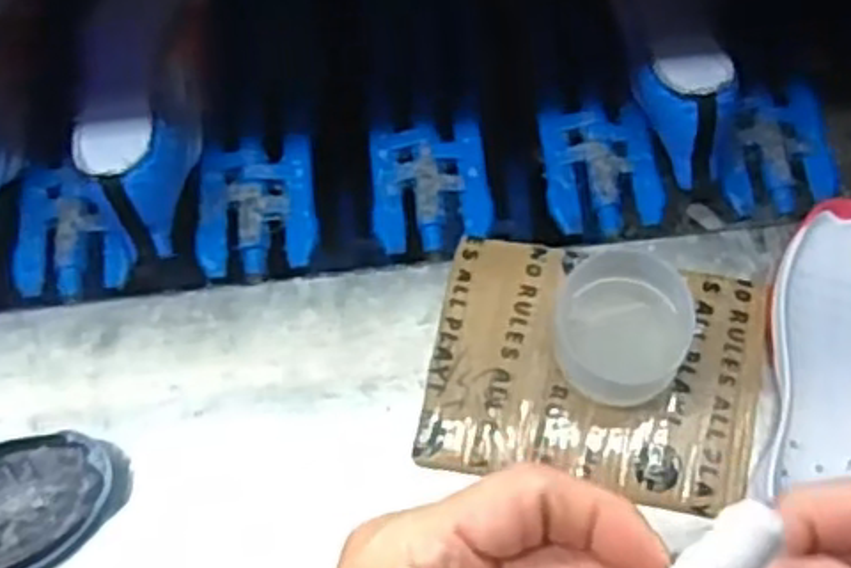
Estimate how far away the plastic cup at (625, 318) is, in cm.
71.9
